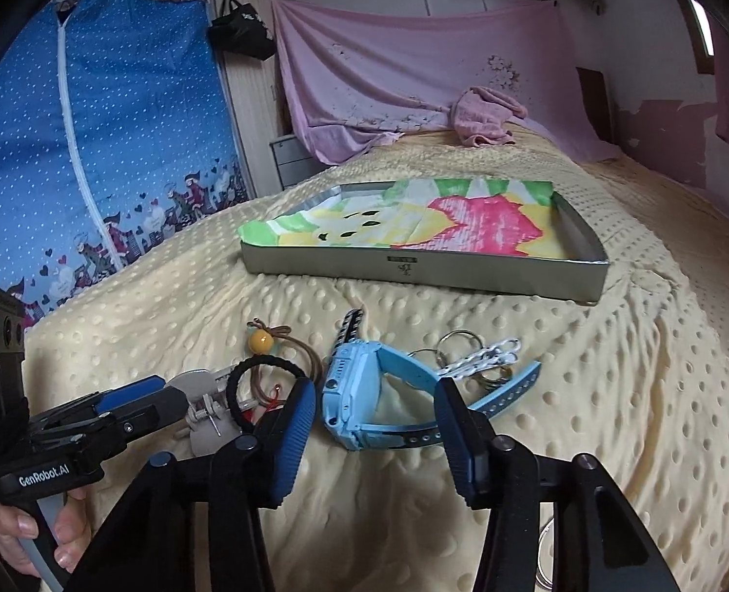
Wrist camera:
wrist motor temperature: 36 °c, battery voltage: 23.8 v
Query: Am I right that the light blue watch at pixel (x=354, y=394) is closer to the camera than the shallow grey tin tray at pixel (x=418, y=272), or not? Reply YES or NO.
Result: YES
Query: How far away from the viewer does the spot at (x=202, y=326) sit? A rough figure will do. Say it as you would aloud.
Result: twenty-three centimetres
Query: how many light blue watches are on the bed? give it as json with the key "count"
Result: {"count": 1}
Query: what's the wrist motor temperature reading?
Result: the wrist motor is at 36 °c.
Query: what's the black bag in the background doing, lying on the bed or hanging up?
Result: it's hanging up, over on the left side near the blue curtain.
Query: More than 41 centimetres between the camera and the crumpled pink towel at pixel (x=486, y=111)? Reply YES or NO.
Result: YES
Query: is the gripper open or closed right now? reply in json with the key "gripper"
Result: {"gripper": "open"}
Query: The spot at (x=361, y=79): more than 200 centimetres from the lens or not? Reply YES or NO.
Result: NO
